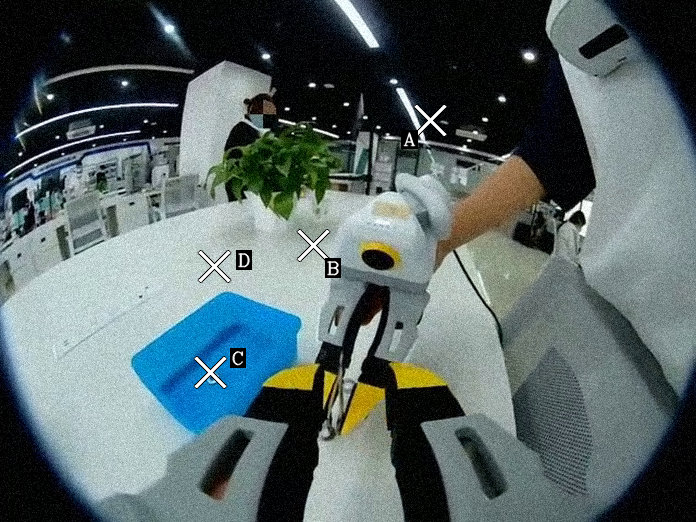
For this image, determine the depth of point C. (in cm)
20.0
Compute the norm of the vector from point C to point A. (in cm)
582.1
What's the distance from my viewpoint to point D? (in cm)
43.1
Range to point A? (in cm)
444.4
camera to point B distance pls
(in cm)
61.1
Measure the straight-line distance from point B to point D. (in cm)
26.9
